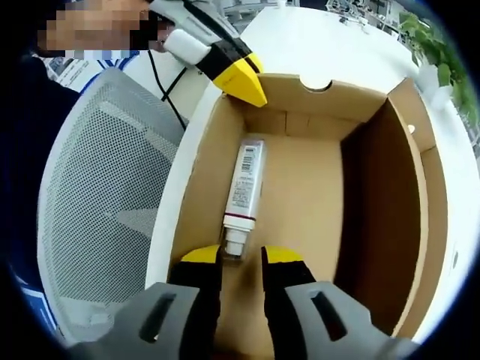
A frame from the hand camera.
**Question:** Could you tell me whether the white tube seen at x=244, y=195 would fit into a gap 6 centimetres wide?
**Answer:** Yes

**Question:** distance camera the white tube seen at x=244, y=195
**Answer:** 13.8 centimetres

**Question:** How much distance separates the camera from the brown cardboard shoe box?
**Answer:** 13.9 centimetres

